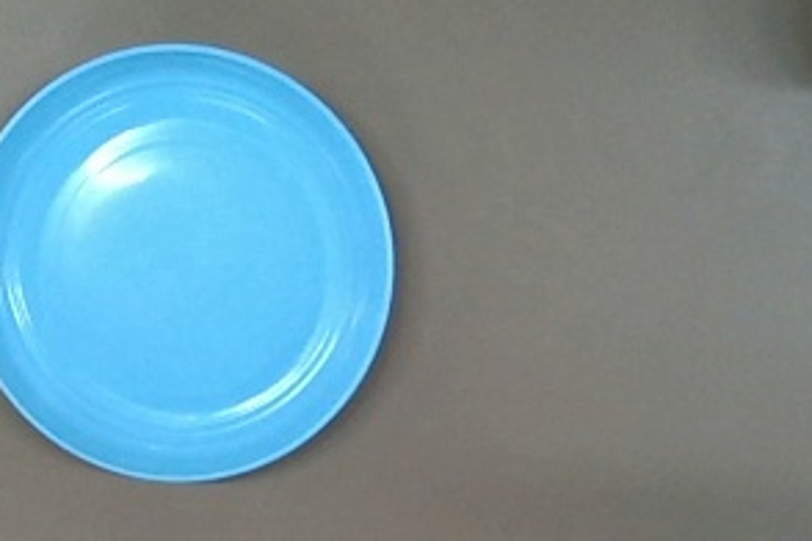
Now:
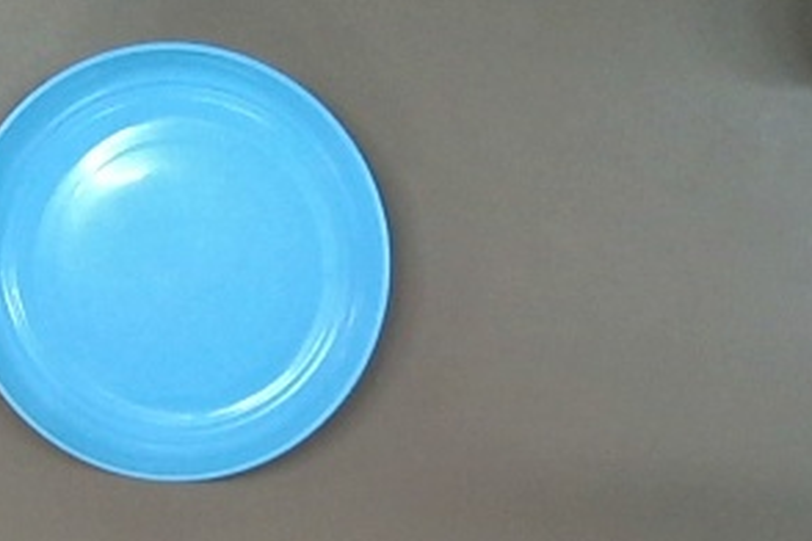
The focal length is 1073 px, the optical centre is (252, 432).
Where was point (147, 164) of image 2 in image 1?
[150, 165]
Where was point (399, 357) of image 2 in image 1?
[402, 359]
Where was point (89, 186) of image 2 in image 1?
[93, 187]
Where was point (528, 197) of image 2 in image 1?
[532, 199]
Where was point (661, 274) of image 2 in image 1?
[664, 276]
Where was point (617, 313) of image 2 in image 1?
[620, 315]
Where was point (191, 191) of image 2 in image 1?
[195, 193]
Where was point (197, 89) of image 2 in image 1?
[201, 91]
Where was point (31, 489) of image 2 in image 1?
[34, 490]
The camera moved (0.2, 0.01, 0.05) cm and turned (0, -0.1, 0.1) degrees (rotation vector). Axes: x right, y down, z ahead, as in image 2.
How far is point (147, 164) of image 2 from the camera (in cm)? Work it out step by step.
Match in image 1: (150, 165)
Lens distortion: small
Without the rotation = (150, 165) rotated by (0, 0.1, -0.1) degrees = (151, 165)
Disparity in x = 151 - 147 = 4 px, too small to triangulate
Depth ≈ 50.1 cm
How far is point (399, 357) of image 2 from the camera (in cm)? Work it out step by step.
Match in image 1: (402, 359)
Lens distortion: small
Without the rotation = (402, 359) rotated by (0, 0.1, -0.1) degrees = (404, 359)
Disparity in x = 404 - 399 = 5 px, too small to triangulate
Depth ≈ 51.8 cm
